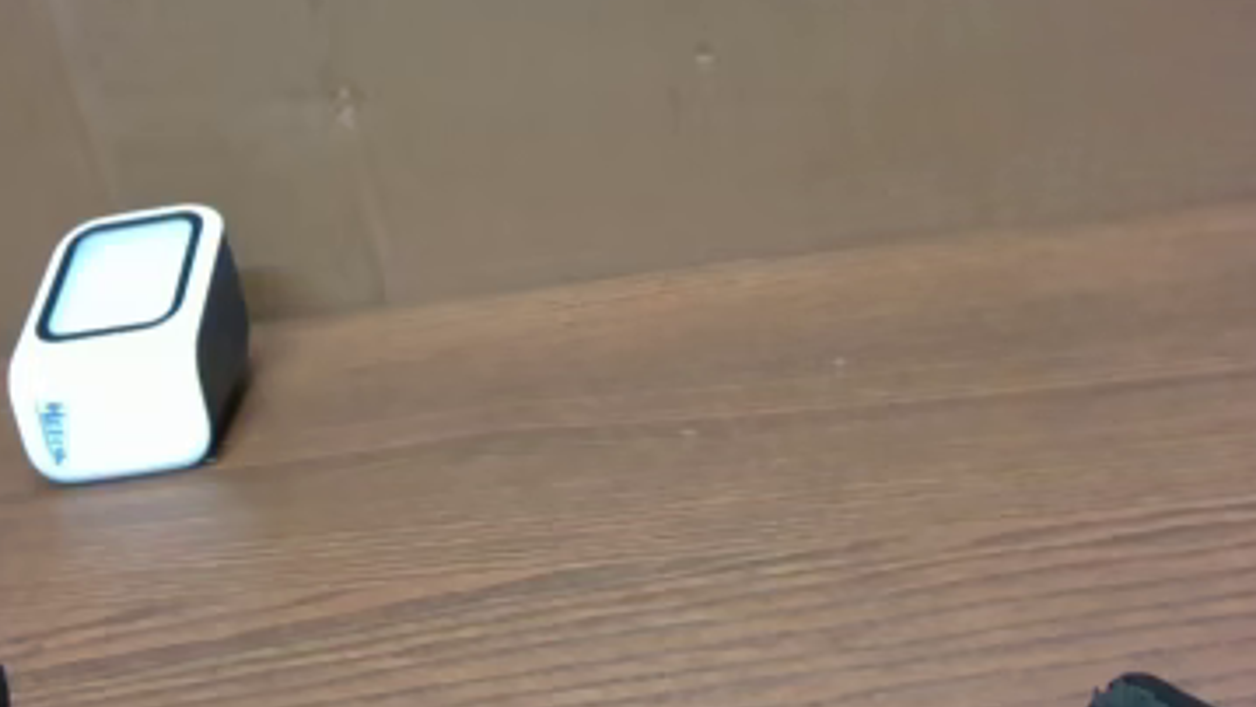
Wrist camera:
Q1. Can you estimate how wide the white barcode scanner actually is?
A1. Approx. 10.9 centimeters.

